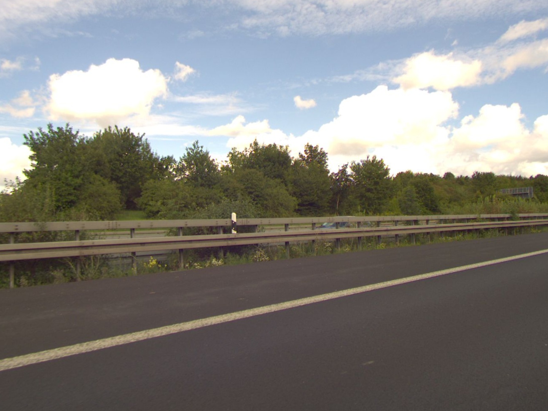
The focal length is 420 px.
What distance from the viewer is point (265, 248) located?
14.0 metres

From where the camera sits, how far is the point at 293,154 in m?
49.8

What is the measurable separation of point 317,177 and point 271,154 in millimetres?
5739

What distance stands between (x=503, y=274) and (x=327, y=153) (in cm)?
4393

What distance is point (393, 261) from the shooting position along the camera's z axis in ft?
37.1

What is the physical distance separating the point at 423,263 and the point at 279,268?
3.94 metres

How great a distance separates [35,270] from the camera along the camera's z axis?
846 centimetres

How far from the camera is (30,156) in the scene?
3087 centimetres

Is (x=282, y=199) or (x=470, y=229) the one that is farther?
(x=282, y=199)

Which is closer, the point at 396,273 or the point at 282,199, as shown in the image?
the point at 396,273

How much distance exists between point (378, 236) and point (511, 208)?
1212 cm

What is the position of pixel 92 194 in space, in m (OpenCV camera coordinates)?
(-13.94, -0.79, 30.91)

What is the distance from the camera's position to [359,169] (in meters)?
56.4

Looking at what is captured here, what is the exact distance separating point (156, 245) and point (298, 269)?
336 cm

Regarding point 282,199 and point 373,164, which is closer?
point 282,199

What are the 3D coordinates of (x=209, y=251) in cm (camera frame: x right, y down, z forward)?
(-185, 127, 1182)

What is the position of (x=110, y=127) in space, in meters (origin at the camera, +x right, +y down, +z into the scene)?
(-17.84, -8.14, 43.89)

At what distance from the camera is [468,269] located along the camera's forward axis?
10329 millimetres

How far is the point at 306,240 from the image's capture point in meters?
15.2

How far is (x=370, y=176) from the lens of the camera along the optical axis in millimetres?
56214

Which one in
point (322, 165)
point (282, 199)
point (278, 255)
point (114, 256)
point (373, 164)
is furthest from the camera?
point (373, 164)

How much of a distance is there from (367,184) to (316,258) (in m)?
45.4

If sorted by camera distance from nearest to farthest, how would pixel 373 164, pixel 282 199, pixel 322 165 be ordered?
pixel 282 199, pixel 322 165, pixel 373 164
